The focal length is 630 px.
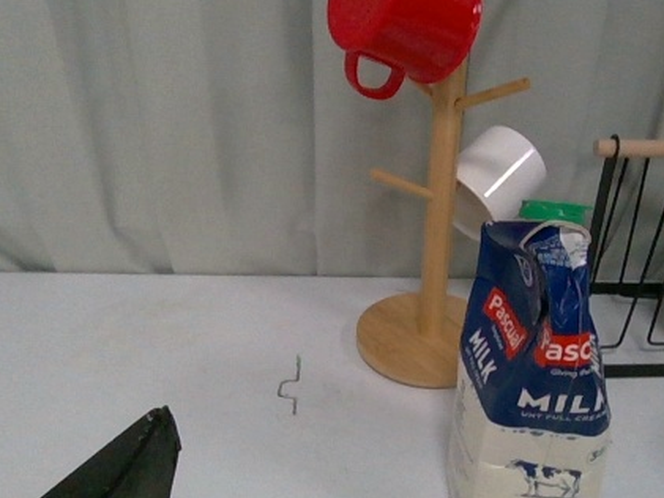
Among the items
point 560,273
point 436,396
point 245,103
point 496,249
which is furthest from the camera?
point 245,103

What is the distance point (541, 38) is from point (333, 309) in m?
0.291

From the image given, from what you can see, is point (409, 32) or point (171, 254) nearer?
point (409, 32)

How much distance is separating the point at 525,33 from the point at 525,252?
271 mm

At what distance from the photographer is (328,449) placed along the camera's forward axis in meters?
0.432

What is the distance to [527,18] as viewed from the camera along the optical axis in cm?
47.7

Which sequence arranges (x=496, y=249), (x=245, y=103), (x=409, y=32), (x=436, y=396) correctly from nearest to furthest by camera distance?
(x=496, y=249)
(x=409, y=32)
(x=436, y=396)
(x=245, y=103)

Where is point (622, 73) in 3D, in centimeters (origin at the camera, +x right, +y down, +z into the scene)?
(23.8, -14.4, 51.0)

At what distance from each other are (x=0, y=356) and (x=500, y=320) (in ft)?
1.399

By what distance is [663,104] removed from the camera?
1.706 feet

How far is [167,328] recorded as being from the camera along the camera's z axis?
0.566 meters

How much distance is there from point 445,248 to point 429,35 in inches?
6.70

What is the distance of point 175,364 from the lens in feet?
1.704

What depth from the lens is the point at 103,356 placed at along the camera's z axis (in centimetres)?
53.0

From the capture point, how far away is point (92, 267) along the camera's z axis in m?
0.640

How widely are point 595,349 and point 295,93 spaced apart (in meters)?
0.332

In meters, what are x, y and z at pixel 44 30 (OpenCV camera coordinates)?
(-0.216, -0.164, 0.494)

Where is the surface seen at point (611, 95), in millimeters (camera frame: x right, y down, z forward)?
(233, -128, 519)

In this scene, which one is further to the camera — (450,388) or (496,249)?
(450,388)

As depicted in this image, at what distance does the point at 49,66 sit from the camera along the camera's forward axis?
50.9 cm

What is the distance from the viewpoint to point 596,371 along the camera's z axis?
0.282 metres

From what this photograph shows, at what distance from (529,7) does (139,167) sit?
34.8 centimetres
